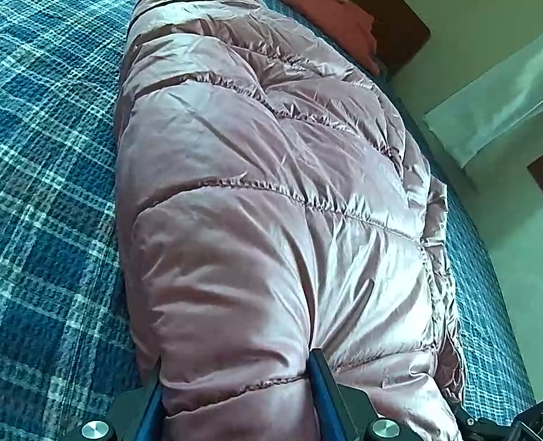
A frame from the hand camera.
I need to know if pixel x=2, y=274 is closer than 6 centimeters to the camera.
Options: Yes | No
No
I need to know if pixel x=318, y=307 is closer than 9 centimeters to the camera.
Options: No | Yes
No
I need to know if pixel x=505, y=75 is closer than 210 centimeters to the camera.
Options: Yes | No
Yes
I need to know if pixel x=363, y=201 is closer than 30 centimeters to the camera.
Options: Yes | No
Yes
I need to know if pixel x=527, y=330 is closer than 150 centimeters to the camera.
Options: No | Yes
Yes
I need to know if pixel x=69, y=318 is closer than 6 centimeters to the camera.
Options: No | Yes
No
